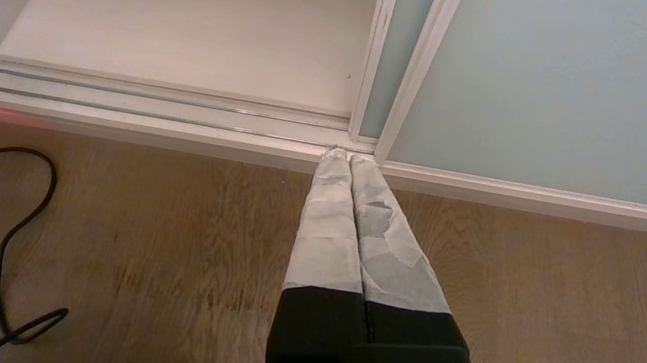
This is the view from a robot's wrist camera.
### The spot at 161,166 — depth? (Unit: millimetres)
759

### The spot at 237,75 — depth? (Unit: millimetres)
757

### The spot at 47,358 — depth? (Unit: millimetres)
609

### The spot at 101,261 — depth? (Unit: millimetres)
677

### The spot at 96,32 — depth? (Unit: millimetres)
774

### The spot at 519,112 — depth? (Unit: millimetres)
517

